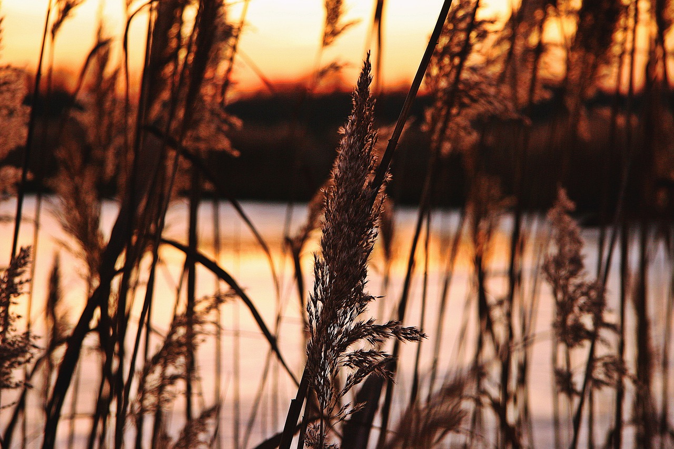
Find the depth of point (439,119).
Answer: From the look of it, point (439,119) is 88.9cm from the camera.
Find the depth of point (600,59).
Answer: From the look of it, point (600,59) is 113.7cm from the camera.
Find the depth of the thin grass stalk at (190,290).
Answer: From the look of it, the thin grass stalk at (190,290) is 88.0cm from the camera.
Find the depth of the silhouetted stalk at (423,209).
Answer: From the look of it, the silhouetted stalk at (423,209) is 84.2cm from the camera.
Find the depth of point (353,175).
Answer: From the look of it, point (353,175) is 57.2cm from the camera.
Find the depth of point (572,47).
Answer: From the look of it, point (572,47) is 113.9cm from the camera.
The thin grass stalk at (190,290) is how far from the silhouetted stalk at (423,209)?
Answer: As the crow flies, the silhouetted stalk at (423,209) to the thin grass stalk at (190,290) is 23.4cm.
